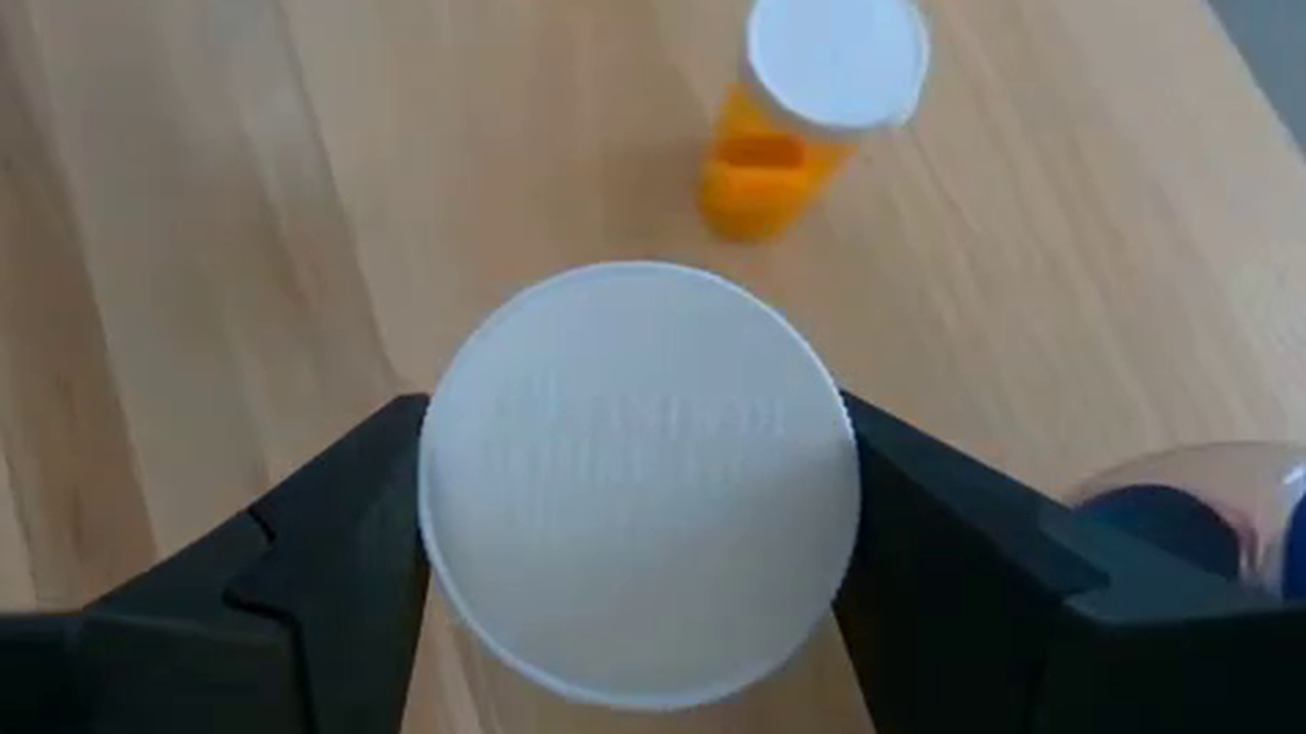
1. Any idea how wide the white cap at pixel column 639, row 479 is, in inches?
Approximately 1.7 inches.
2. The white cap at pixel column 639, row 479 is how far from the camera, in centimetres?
Approximately 9.0 centimetres.
